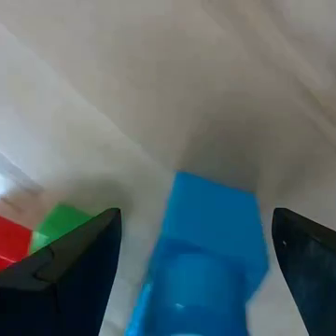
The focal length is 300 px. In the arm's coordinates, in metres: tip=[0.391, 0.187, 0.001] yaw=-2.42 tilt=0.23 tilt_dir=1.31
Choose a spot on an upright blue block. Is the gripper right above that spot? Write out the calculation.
Upright blue block: at (203, 247)
Spot straight below the gripper: (200, 223)
Error right in the picture: about 0.003 m
Error up in the picture: about 0.009 m, after correcting for the viewing angle (in raw pixels, the point is below the landing spot)
Picture right, in the arm's axes = (cos(yaw), sin(yaw)) = (cos(-2.42), sin(-2.42)) = (-0.751, -0.661)
Picture up, in the arm's axes = (-sin(yaw), cos(yaw)) = (0.661, -0.751)
Move = error right * picture right + error up * picture up = 0.003 * (-0.751, -0.661) + 0.009 * (0.661, -0.751) = (0.004, -0.009) m
Target = tip + move = (0.391, 0.187) + (0.004, -0.009) = (0.395, 0.178) m
Distance to move = sqrt(0.004^2 + (-0.009)^2) = 0.010 m
Lined up (within 0.02 m)? 0.010 < 0.02, so yes
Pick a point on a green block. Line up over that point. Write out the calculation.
Green block: at (64, 224)
Spot straight below the gripper: (200, 223)
Error right in the picture: about -0.053 m
Error up in the picture: about -0.006 m
Picture right, in the arm's axes = (cos(yaw), sin(yaw)) = (cos(-2.42), sin(-2.42)) = (-0.751, -0.661)
Picture up, in the arm's axes = (-sin(yaw), cos(yaw)) = (0.661, -0.751)
Move = error right * picture right + error up * picture up = -0.053 * (-0.751, -0.661) + (-0.006) * (0.661, -0.751) = (0.036, 0.040) m
Target = tip + move = (0.391, 0.187) + (0.036, 0.040) = (0.427, 0.227) m
Distance to move = sqrt(0.036^2 + 0.040^2) = 0.054 m
Lined up already (within 0.02 m)? 0.054 >= 0.02, so no
